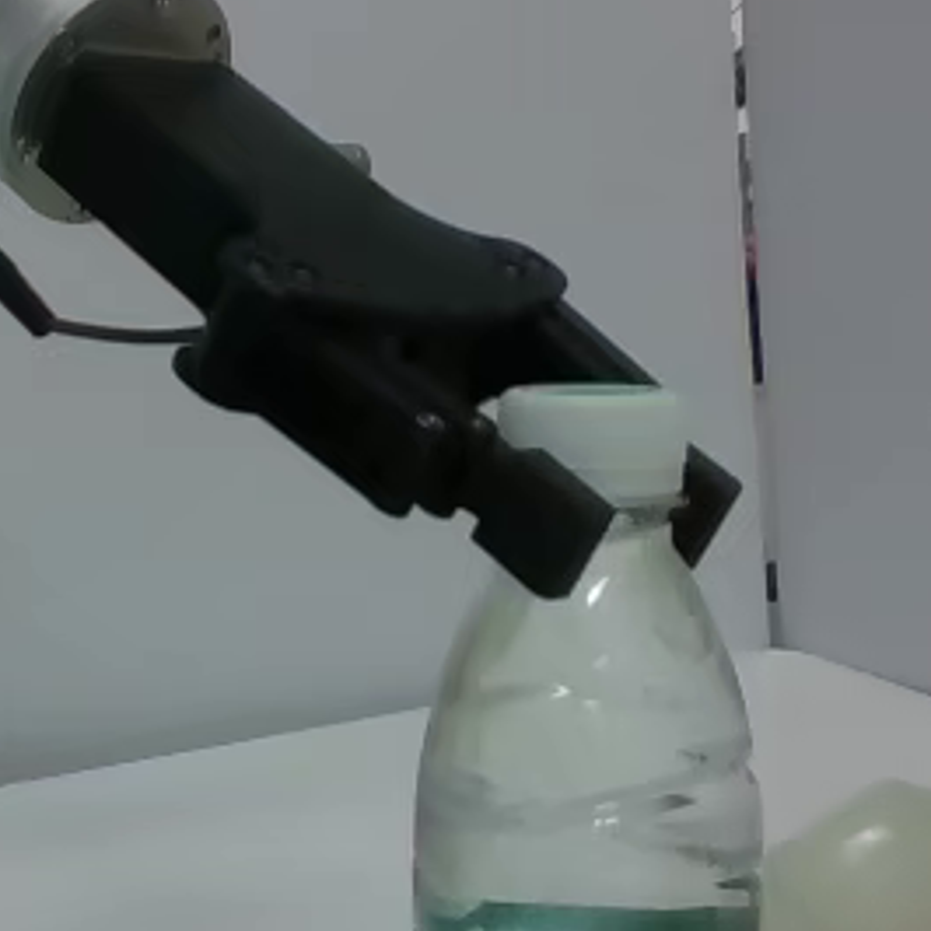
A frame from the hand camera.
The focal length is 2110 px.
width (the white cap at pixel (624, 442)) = 0.7 inches
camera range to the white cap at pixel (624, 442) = 14.8 inches
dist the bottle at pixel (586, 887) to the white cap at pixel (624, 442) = 3.1 inches
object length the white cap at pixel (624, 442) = 1.3 inches
